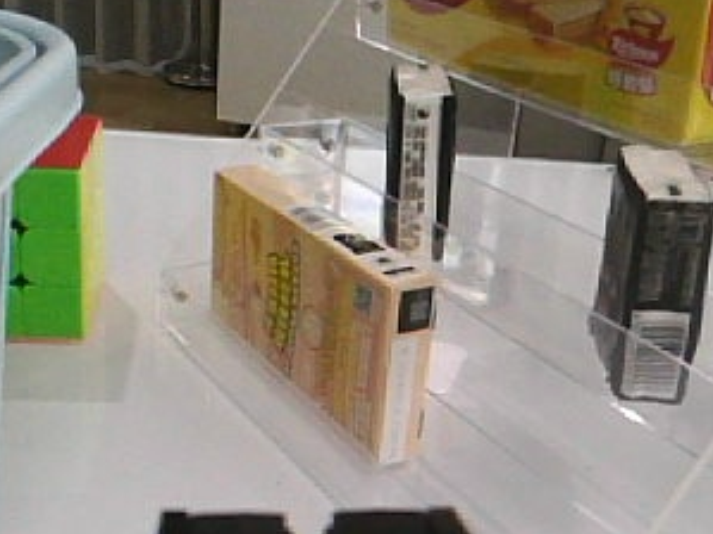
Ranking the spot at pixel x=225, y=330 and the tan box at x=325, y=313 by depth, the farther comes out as the spot at pixel x=225, y=330.
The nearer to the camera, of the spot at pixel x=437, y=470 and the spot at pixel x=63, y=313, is the spot at pixel x=437, y=470.
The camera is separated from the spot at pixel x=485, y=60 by 531 millimetres.
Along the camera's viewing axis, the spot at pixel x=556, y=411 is 554 millimetres out.
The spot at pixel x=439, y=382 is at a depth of 569 millimetres.
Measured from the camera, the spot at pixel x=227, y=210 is 567 millimetres away.
